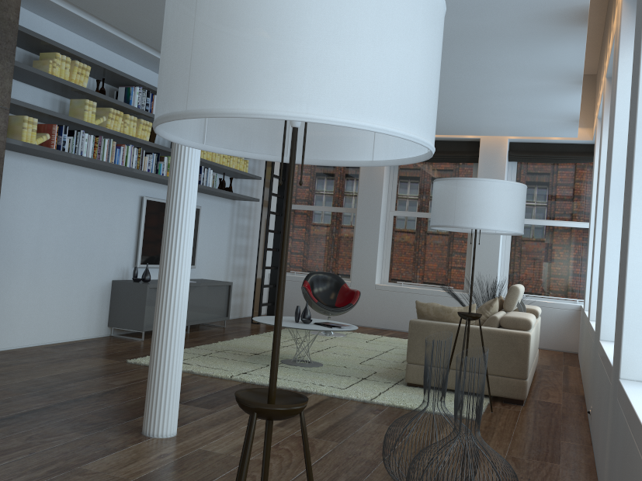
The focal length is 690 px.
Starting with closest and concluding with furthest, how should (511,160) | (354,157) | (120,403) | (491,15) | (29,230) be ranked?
1. (354,157)
2. (120,403)
3. (491,15)
4. (29,230)
5. (511,160)

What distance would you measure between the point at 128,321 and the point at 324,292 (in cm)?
307

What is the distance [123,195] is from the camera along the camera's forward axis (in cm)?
744

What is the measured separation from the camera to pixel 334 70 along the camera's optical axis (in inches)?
54.8

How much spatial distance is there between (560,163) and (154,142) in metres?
5.88

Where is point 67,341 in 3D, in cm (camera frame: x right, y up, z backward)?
(-252, -100, -680)

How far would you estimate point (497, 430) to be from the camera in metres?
4.72

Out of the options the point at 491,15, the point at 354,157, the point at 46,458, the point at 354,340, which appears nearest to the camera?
the point at 354,157

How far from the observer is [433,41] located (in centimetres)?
157

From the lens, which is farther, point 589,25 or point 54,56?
point 589,25

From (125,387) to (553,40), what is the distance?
4344mm

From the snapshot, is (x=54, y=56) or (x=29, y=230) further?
(x=29, y=230)

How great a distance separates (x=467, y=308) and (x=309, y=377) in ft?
4.85

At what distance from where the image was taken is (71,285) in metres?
6.78

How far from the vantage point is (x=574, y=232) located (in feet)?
33.2

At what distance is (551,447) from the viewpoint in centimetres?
442

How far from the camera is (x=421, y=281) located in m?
10.8

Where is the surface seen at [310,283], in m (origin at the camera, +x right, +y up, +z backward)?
(-0.14, -0.59, -9.40)

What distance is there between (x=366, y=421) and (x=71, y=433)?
1.89 m

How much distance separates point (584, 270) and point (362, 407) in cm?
616

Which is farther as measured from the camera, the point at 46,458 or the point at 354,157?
the point at 46,458

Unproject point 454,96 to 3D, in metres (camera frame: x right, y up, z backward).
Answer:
(1.52, 1.64, -7.84)

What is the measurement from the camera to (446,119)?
29.9 feet
